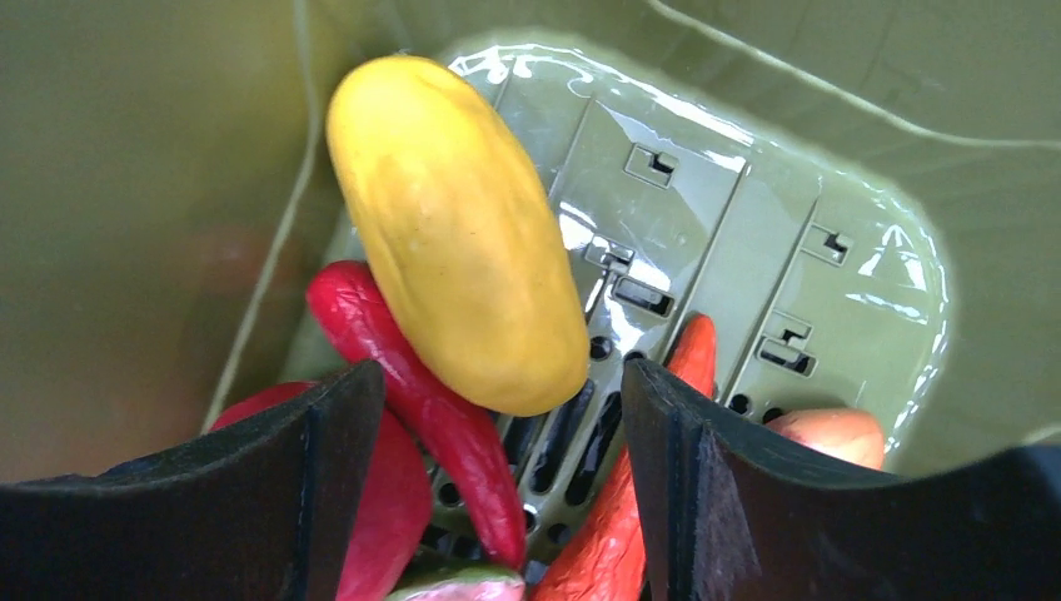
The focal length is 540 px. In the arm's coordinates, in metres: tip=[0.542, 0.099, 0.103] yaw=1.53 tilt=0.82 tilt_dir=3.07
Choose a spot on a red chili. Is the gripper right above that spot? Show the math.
Red chili: pixel (451, 425)
Spot straight below the gripper: (501, 363)
Gap right in the picture ≈ -0.017 m
Gap up in the picture ≈ -0.025 m
Picture right, in the arm's axes = (cos(yaw), sin(yaw)) = (cos(1.53), sin(1.53)) = (0.041, 0.999)
Picture up, in the arm's axes = (-sin(yaw), cos(yaw)) = (-0.999, 0.041)
Move = gap right × picture right + gap up × picture up = -0.017 × (0.041, 0.999) + (-0.025) × (-0.999, 0.041) = (0.024, -0.018) m
New position = tip + move = (0.542, 0.099) + (0.024, -0.018) = (0.566, 0.081) m
Distance to move = √(0.024² + (-0.018)²) = 0.030 m
Lined up (within 0.02 m)? 0.030 ≥ 0.02, so no
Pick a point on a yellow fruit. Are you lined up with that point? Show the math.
Yellow fruit: pixel (443, 193)
Spot straight below the gripper: (501, 363)
Gap right in the picture ≈ -0.015 m
Gap up in the picture ≈ 0.047 m
Picture right, in the arm's axes = (cos(yaw), sin(yaw)) = (cos(1.53), sin(1.53)) = (0.041, 0.999)
Picture up, in the arm's axes = (-sin(yaw), cos(yaw)) = (-0.999, 0.041)
Move = gap right × picture right + gap up × picture up = -0.015 × (0.041, 0.999) + 0.047 × (-0.999, 0.041) = (-0.048, -0.013) m
New position = tip + move = (0.542, 0.099) + (-0.048, -0.013) = (0.494, 0.086) m
Distance to move = √((-0.048)² + (-0.013)²) = 0.050 m
Lined up (within 0.02 m)? 0.050 ≥ 0.02, so no
